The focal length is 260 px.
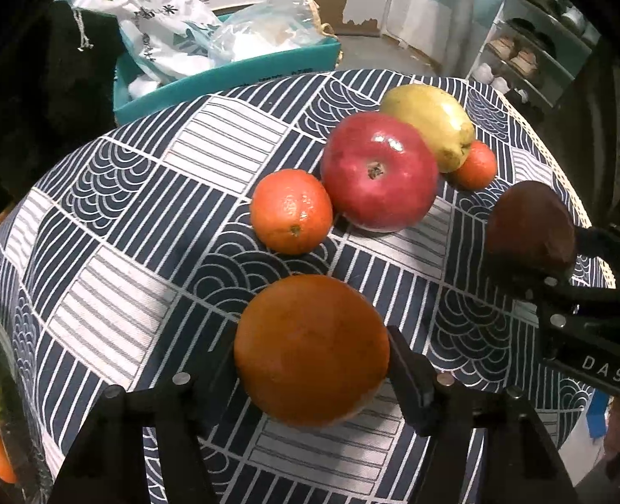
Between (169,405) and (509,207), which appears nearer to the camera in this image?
(169,405)

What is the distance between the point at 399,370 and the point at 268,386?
0.158 ft

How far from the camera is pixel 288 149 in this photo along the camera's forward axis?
0.596 feet

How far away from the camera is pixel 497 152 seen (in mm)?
219

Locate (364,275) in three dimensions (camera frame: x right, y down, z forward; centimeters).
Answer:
(3.4, 1.4, 15.5)

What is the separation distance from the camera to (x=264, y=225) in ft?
0.406

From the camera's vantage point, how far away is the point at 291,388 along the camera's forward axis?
0.078m

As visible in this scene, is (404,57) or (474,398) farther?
(404,57)

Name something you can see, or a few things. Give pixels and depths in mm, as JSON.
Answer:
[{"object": "big orange", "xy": [312, 349], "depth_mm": 81}]

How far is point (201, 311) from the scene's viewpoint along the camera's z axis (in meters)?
0.132

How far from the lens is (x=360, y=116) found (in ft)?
0.401

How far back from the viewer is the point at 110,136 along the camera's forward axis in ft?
0.500

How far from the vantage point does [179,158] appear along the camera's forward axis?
16.2cm

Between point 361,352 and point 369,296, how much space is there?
0.068 m

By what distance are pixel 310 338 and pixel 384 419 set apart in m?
0.084

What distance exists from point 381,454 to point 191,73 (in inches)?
18.38

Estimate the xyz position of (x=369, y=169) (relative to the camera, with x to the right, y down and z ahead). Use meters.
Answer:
(0.029, -0.041, 0.119)

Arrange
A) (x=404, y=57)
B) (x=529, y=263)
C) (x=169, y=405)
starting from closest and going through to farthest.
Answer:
(x=169, y=405), (x=529, y=263), (x=404, y=57)
